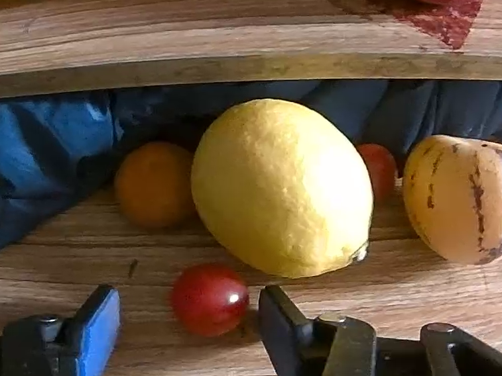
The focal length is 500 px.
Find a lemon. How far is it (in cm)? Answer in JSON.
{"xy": [282, 190], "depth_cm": 14.5}
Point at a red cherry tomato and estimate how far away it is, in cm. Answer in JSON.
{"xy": [209, 294], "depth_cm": 15.8}
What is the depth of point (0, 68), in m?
0.16
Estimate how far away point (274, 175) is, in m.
0.15
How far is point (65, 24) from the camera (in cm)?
16.9
